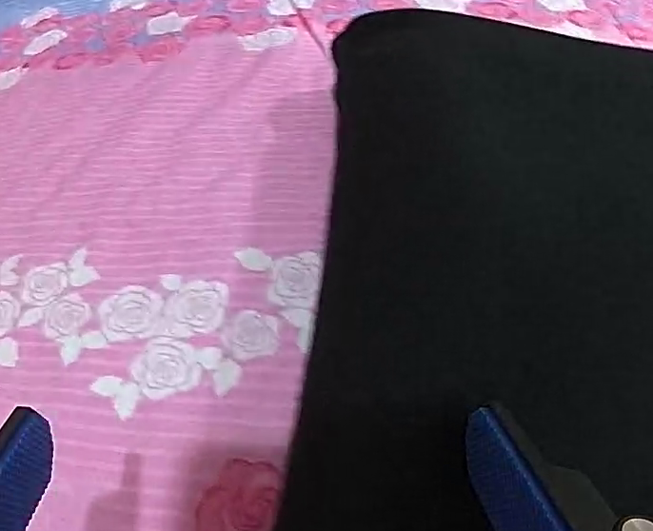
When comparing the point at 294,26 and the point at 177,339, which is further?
the point at 294,26

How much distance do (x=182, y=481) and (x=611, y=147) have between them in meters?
0.164

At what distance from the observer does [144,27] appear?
1.266 ft

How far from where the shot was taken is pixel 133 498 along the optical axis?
0.160 m

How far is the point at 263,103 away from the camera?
29.6cm

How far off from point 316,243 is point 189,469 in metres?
0.099

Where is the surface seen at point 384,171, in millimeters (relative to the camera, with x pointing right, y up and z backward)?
(17, 27, -168)

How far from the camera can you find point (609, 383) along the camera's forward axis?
4.71 inches

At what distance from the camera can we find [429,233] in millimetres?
150

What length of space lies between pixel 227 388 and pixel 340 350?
0.063 m

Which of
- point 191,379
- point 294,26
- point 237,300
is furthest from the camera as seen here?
point 294,26

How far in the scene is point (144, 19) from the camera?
0.394 meters

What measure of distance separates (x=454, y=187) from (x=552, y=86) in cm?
6.2

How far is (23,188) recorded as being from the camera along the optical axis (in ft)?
0.878

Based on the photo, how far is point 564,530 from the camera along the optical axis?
72 millimetres

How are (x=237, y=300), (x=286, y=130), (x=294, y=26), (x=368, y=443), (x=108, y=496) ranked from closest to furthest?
(x=368, y=443) < (x=108, y=496) < (x=237, y=300) < (x=286, y=130) < (x=294, y=26)

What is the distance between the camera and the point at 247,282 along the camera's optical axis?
0.706ft

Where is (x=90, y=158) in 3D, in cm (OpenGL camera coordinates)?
(-11.8, 5.4, -27.8)

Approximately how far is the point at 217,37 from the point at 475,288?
28.5 centimetres

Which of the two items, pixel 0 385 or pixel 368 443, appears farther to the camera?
pixel 0 385

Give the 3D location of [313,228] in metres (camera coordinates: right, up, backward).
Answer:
(-0.005, 0.014, -0.231)

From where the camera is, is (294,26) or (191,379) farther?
(294,26)

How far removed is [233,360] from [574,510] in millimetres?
135
